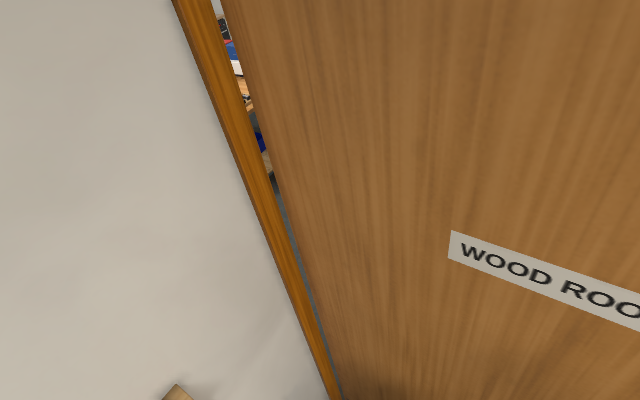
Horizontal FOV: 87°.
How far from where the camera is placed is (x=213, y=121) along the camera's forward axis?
611 millimetres

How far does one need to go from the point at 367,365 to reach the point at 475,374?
0.47 metres

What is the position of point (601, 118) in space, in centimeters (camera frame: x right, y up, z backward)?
(27.2, 7.9, -32.6)

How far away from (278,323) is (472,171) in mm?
750

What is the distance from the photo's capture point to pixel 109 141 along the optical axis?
1.564 ft

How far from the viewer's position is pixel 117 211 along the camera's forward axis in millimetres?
513

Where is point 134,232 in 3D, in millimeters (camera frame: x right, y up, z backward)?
(-300, -53, -545)

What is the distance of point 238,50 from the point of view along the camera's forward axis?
1.886ft

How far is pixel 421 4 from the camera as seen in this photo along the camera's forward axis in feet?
1.18

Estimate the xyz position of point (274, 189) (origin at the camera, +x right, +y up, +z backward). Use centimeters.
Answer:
(-44.8, 10.3, -331.5)

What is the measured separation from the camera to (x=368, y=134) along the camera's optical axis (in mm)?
516

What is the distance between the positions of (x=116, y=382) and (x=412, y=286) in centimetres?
57.8

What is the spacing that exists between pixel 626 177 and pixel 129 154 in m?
0.62

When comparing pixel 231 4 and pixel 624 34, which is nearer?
pixel 624 34

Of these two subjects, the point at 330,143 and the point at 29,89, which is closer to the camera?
the point at 29,89

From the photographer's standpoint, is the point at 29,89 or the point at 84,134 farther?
the point at 84,134

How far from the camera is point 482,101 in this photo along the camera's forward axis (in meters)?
0.38

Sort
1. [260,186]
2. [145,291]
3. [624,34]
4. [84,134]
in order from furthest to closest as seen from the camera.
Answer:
[260,186] → [145,291] → [84,134] → [624,34]

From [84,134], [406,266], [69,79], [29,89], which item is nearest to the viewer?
[29,89]

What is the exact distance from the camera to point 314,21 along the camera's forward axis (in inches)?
17.75

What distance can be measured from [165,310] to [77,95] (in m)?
0.40

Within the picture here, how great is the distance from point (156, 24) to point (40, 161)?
243mm

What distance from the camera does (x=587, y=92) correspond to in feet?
1.05
